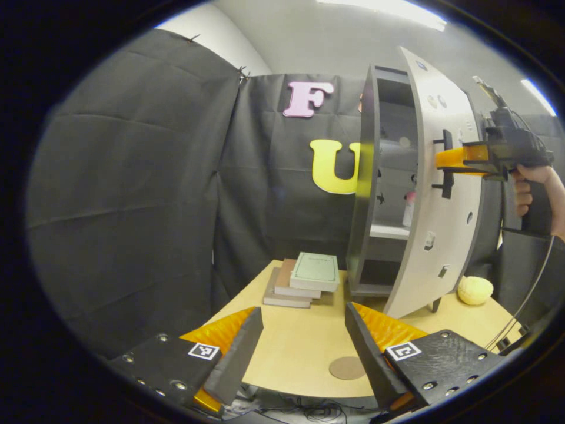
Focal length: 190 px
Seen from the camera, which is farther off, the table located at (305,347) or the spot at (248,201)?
the spot at (248,201)
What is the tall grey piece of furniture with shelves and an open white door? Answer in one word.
Cabinet
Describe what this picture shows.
A wide-angle view from a gripper shows a table with stacked books and a cabinet whose door is held open by another hand-held gripper, with large letters on a dark curtain behind.
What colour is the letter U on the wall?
The letter U is yellow.
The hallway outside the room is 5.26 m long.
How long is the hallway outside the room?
5.26 m
